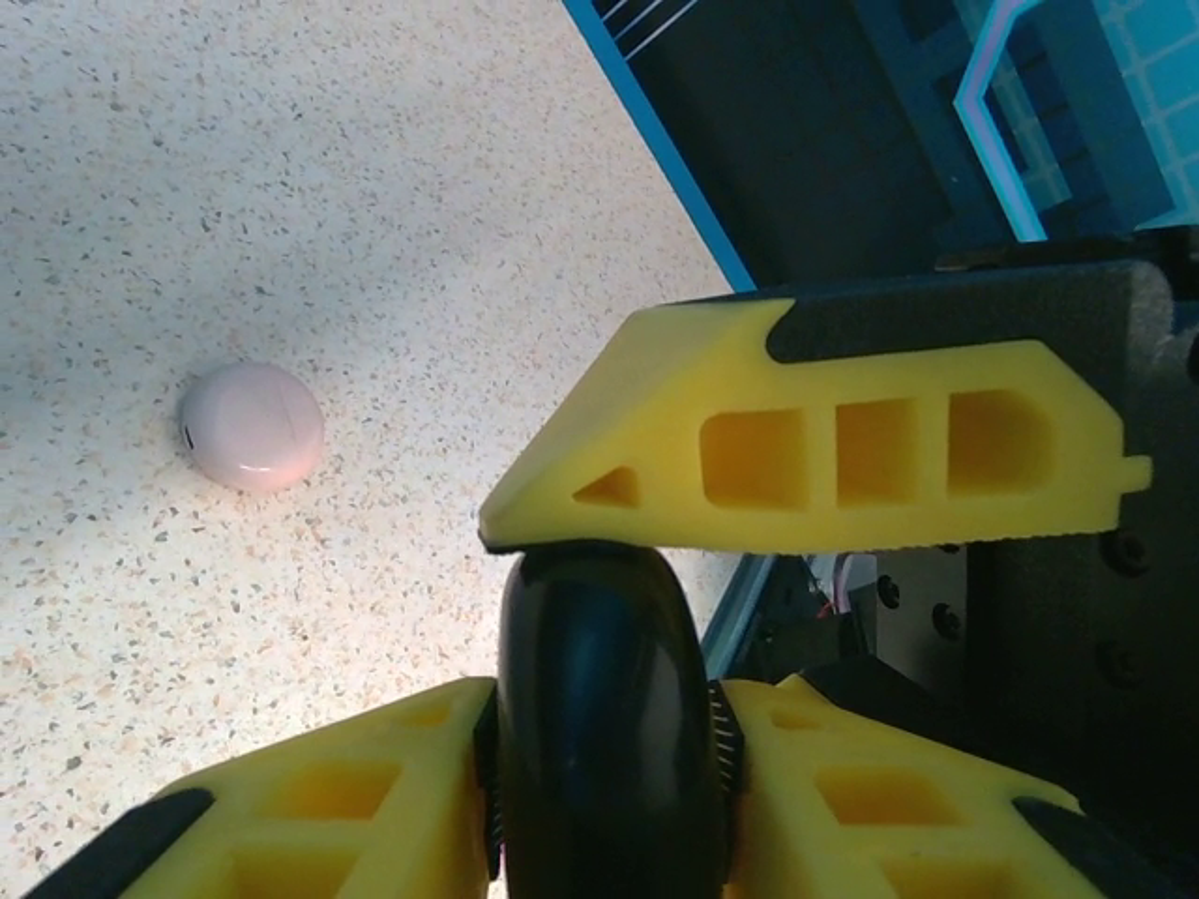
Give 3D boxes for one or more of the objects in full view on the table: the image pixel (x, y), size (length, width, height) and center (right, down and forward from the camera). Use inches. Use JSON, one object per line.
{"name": "pink round case", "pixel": [251, 427], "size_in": [1.7, 1.7, 0.8], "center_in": [-5.1, -0.2, 10.5]}

